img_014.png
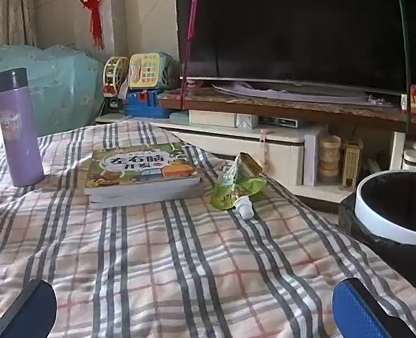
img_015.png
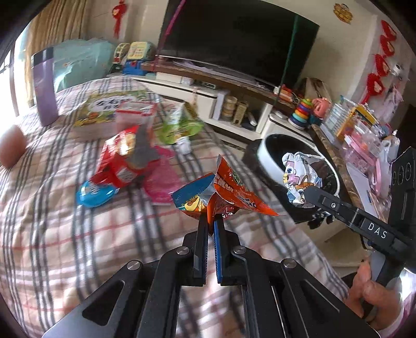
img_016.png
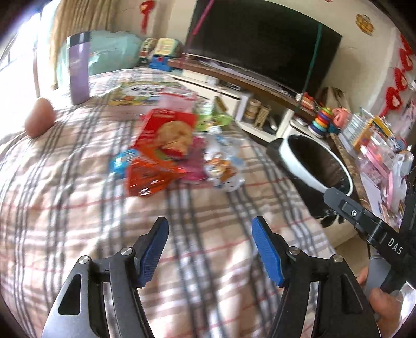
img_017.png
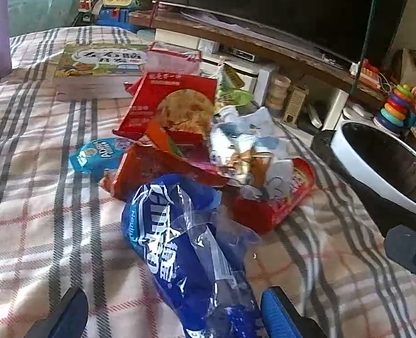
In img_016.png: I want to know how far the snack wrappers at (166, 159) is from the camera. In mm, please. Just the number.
168

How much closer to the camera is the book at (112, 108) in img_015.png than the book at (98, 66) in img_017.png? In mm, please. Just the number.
71

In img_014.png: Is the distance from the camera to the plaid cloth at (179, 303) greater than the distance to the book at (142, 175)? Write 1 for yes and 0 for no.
0

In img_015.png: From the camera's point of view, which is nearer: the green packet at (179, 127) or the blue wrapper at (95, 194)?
blue wrapper

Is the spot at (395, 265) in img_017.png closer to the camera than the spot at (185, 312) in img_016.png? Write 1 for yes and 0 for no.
0

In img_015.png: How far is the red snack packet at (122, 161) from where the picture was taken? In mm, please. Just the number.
138

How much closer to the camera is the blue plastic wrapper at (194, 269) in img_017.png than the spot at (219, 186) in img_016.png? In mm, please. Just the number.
79

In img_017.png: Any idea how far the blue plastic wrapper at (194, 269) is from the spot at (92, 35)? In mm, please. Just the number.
573

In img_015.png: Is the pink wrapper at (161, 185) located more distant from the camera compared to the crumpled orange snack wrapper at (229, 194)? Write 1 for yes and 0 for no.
1

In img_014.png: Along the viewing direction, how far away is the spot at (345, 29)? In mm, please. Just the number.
1209

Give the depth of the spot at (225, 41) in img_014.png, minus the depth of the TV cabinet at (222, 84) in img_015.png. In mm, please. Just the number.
526

